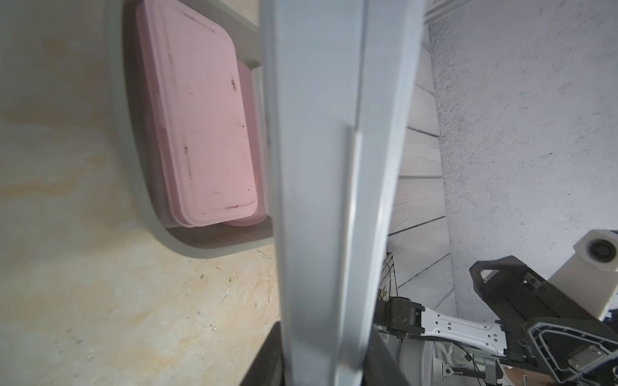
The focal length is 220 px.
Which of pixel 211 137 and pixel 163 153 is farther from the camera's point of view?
pixel 211 137

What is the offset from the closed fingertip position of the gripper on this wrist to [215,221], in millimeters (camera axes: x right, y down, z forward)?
(-104, -32, 130)

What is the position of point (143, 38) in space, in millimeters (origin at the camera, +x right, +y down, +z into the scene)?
(-153, -136, 192)

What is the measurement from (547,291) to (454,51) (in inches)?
29.73

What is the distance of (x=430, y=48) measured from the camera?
748 millimetres

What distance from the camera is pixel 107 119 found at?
0.20 m

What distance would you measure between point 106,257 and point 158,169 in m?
0.09

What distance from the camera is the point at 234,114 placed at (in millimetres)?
252

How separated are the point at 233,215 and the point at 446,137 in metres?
0.79

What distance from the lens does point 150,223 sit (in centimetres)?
17.6

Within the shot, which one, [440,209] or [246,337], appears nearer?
[246,337]

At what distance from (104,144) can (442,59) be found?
3.011 ft

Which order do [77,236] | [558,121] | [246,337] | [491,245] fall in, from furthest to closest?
[491,245]
[558,121]
[246,337]
[77,236]

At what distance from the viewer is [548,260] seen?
63.1 centimetres

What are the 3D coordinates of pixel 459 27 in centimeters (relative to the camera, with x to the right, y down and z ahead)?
(46.1, -52.7, 69.4)

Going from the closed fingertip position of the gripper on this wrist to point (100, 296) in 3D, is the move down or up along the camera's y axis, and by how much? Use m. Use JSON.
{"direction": "down", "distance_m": 0.027}

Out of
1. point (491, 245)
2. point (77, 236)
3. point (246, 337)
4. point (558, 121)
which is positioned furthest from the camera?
point (491, 245)

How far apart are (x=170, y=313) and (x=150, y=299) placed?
0.03 meters

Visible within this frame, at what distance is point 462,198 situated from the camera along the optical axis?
0.75 metres

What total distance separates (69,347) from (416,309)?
58.6 centimetres

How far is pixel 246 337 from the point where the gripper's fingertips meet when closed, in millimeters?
267

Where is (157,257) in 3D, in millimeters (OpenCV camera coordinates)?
(-166, 55, 227)

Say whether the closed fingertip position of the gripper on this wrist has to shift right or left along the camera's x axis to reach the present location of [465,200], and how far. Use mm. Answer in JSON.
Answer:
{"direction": "right", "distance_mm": 515}

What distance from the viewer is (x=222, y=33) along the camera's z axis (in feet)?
0.81

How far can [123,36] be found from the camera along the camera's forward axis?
7.32 inches

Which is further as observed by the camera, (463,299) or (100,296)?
(463,299)

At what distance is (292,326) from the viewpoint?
0.202ft
